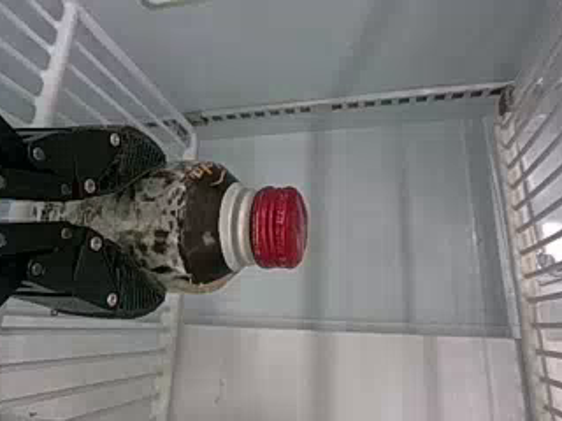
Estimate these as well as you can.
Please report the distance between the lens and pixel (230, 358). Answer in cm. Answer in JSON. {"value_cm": 31.5}
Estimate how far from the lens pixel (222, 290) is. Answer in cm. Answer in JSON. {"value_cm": 34.2}
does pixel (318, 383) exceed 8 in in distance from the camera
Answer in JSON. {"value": true}
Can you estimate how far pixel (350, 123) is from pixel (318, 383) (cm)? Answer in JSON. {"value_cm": 22.2}
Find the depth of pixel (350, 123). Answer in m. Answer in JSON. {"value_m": 0.346}
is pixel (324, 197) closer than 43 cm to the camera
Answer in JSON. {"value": true}
